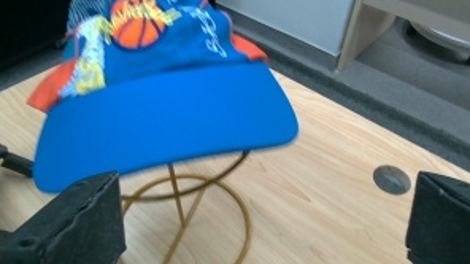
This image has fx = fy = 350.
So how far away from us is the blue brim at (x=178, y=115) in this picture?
170 millimetres.
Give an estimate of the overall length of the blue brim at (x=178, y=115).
I'd say 142 millimetres.
